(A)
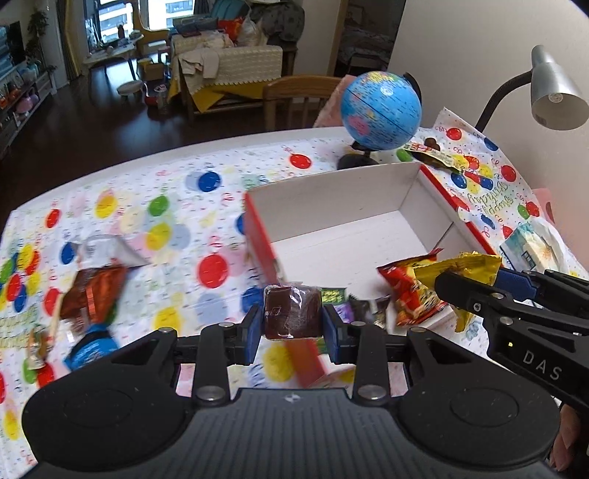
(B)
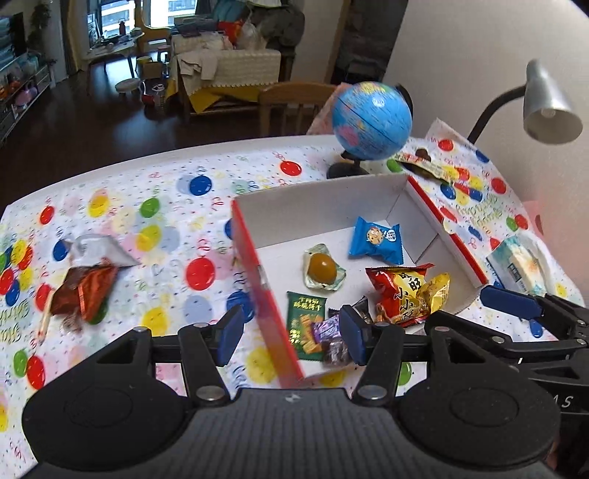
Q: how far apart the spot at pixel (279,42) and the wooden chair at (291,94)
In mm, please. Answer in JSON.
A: {"answer_mm": 1260}
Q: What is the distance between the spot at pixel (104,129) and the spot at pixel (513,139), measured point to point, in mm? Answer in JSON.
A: {"answer_mm": 2601}
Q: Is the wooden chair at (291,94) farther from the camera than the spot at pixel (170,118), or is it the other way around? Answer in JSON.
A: {"answer": "spot at pixel (170,118)"}
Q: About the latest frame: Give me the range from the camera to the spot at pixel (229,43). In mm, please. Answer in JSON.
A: {"answer_mm": 1622}
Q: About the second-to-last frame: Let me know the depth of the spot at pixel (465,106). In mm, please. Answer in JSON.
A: {"answer_mm": 727}
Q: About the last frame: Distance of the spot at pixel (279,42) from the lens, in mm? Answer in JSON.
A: {"answer_mm": 1579}
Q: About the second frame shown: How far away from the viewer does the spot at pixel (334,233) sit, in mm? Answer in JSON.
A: {"answer_mm": 442}
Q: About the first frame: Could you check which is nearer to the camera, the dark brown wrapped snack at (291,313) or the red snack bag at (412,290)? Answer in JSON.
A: {"answer": "dark brown wrapped snack"}
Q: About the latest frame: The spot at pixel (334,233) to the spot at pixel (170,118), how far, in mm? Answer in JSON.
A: {"answer_mm": 2073}
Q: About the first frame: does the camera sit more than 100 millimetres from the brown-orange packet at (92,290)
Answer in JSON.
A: {"answer": true}
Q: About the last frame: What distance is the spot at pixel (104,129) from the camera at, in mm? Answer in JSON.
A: {"answer_mm": 1756}
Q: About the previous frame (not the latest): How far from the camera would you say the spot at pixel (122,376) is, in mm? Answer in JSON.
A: {"answer_mm": 60}
